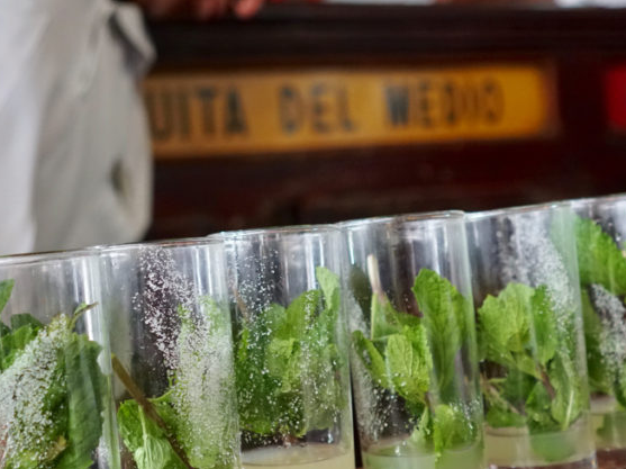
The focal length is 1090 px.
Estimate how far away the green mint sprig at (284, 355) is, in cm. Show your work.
Edge pixels: (317, 267), (332, 426)
Physical size ≈ 9.1 cm
Size in pixels = √((332 - 317)² + (426 - 267)²) = 160 px
Distance = focal length × physical size / size in pixels = 1090 × 9.1 / 160 = 62.0 cm
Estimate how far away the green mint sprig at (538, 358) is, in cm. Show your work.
Edge pixels: (529, 285), (529, 435)
Physical size ≈ 9.6 cm
Size in pixels = 435 - 285 = 150 px
Distance = focal length × physical size / size in pixels = 1090 × 9.6 / 150 = 69.8 cm
